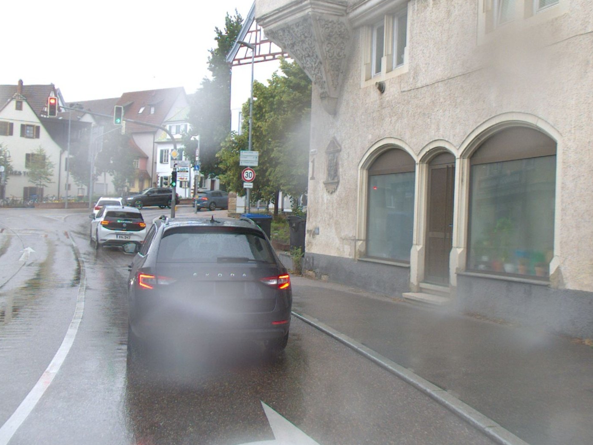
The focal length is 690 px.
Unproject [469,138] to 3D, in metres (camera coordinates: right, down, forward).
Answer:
(2.76, -1.27, 10.86)

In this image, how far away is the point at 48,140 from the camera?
72779 millimetres

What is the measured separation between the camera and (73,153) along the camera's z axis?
5982 cm

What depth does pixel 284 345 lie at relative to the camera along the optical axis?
6.80 metres

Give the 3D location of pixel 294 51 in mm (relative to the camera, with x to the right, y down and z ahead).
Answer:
(-38, -3718, 15646)

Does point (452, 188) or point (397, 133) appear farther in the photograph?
point (397, 133)

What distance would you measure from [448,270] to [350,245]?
3.41 m

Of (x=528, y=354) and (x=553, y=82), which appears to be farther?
(x=553, y=82)

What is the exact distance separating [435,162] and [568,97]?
134 inches

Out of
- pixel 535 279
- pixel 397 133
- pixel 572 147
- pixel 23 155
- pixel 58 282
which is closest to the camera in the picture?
pixel 572 147

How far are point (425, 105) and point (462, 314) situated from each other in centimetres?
364

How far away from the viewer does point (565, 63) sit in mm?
8872

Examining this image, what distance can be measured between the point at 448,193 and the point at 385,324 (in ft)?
9.81

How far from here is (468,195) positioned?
11.0m

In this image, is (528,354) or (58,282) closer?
(528,354)

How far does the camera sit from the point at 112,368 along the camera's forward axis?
21.0 ft

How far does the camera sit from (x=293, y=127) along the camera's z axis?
27394 mm

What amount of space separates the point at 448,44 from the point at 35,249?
16.5 meters

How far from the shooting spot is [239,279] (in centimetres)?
669

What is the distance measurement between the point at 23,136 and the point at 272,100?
45.2 meters

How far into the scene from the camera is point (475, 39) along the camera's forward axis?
10.8 m

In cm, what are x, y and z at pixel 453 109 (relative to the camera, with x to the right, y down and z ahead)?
(260, -178, 1130)

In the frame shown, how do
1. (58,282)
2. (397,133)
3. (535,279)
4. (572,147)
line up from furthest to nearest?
(58,282), (397,133), (535,279), (572,147)
